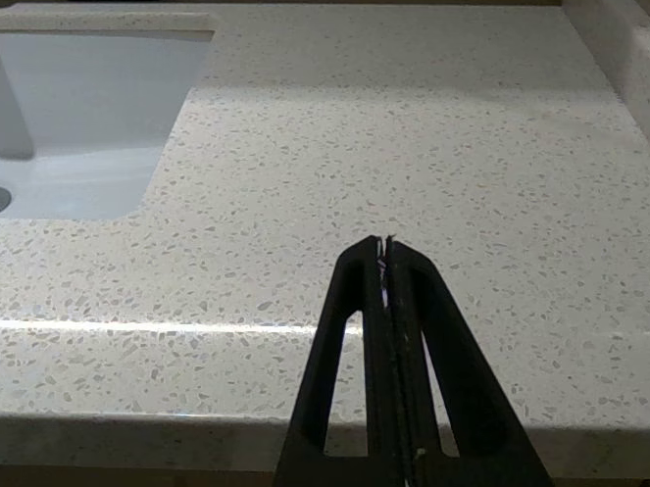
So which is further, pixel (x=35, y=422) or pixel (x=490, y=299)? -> pixel (x=490, y=299)
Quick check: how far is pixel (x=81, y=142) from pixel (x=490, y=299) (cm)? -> 43.5
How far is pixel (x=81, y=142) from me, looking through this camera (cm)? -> 57.4
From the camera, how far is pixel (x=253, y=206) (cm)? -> 31.8
